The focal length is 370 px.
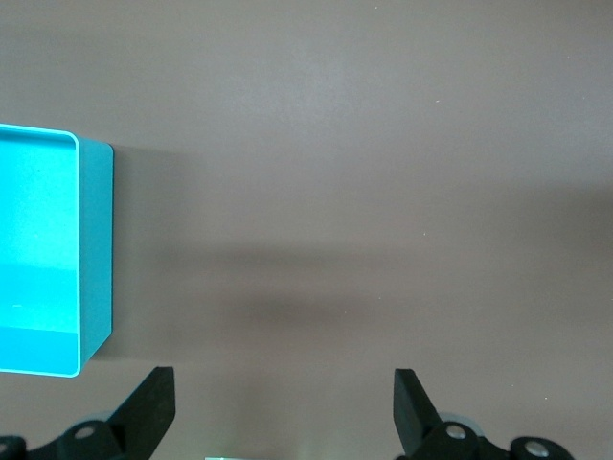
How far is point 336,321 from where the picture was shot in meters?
0.591

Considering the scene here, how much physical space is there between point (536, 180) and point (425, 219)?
17.4 cm

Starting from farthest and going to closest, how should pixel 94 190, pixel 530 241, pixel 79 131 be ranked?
pixel 530 241
pixel 79 131
pixel 94 190

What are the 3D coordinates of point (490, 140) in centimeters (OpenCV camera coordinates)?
(26.4, -13.6, 53.6)

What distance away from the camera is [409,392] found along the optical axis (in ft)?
0.423

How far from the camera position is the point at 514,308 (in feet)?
1.933

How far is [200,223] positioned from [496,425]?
1.958 feet

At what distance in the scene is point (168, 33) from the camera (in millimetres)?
499

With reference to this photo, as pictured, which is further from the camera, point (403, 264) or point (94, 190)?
point (403, 264)

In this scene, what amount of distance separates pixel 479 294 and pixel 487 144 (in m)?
0.231

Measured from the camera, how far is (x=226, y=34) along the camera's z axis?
501mm

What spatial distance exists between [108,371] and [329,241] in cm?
42.1

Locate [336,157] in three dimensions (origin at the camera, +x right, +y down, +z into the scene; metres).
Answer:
(0.039, -0.111, 0.538)

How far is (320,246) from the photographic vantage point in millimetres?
565

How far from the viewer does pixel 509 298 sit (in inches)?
23.08

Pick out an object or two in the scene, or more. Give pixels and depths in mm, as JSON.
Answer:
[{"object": "open teal bin", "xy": [96, 248], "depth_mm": 504}]

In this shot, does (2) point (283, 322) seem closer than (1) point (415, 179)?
No

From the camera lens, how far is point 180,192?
0.545 metres
